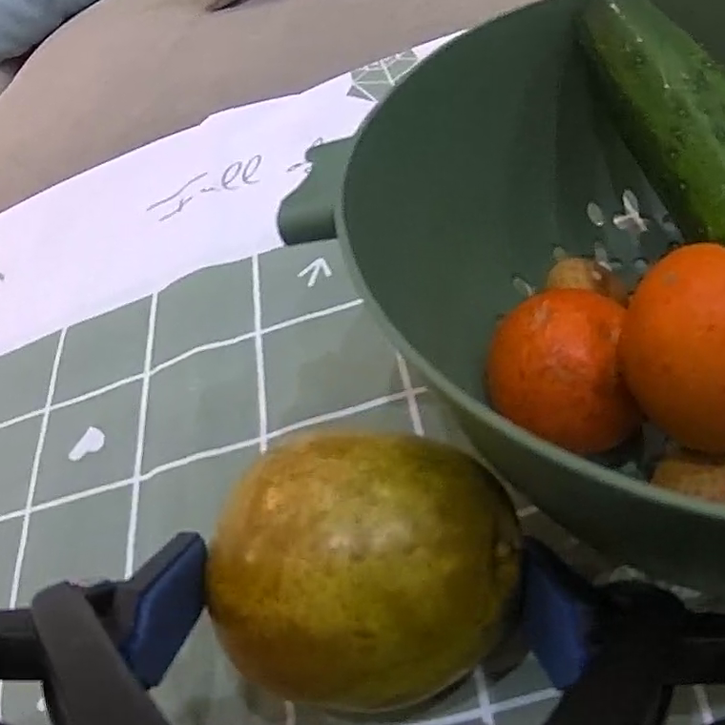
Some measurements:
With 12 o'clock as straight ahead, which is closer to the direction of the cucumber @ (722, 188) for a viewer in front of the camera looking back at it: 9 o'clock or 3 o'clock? 9 o'clock
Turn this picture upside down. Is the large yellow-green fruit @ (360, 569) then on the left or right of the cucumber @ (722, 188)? right
